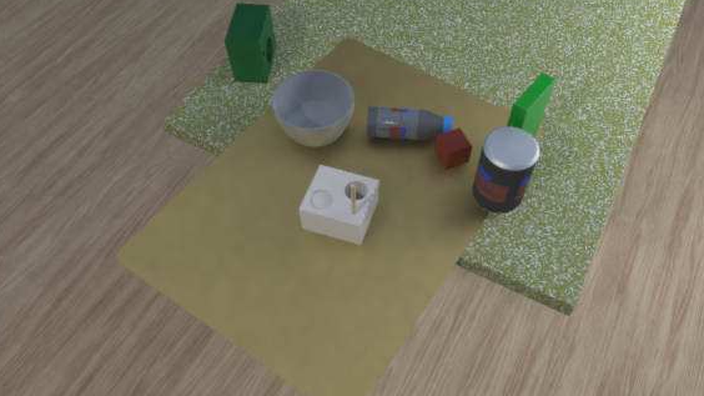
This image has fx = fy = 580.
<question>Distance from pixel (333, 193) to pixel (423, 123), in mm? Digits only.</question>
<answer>187</answer>
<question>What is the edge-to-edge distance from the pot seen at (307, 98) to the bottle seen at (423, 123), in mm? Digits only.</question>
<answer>22</answer>
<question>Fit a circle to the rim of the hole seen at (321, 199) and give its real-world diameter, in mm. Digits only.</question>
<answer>33</answer>
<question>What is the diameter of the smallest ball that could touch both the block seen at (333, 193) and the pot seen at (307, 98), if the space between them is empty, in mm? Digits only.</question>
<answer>58</answer>
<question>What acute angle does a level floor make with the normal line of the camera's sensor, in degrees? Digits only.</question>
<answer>55</answer>
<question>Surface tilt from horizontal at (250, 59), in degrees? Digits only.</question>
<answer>90</answer>
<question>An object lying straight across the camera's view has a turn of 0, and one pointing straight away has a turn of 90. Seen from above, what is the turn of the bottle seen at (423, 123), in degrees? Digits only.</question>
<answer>5</answer>
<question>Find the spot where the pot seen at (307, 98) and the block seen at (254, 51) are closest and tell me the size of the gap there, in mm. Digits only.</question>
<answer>64</answer>
